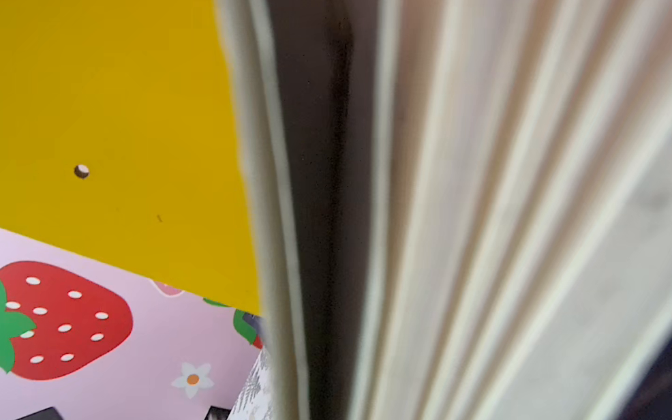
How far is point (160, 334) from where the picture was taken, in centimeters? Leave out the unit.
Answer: 69.2
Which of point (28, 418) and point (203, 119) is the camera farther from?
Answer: point (28, 418)
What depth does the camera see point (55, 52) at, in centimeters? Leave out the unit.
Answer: 20.3
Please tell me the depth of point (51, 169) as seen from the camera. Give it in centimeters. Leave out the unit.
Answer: 21.3
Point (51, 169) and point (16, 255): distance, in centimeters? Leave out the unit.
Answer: 49.0
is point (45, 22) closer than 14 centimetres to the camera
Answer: no
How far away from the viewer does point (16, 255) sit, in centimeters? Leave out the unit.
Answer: 60.7
